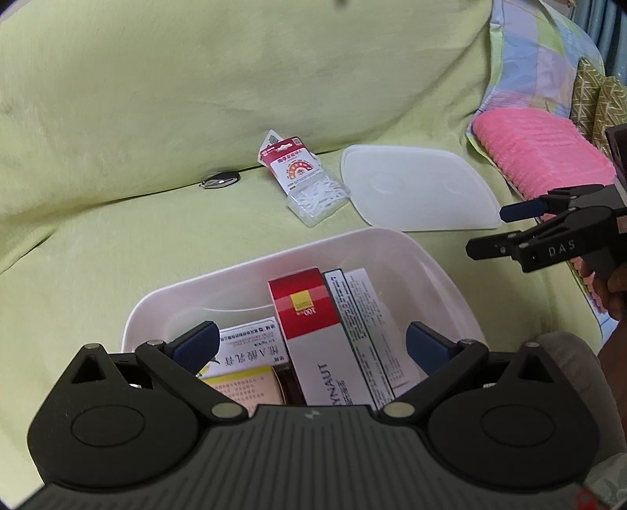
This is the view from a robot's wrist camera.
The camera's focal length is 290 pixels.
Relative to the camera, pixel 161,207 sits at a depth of 47.0 cm.
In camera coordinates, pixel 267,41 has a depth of 33.7 cm.
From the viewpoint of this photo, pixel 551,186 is 41.2 cm away.
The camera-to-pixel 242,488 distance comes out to 3.7 cm.
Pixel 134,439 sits 4.3 cm from the camera.
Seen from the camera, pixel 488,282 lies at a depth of 37.5 cm.
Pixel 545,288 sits 37.2 cm from the camera.
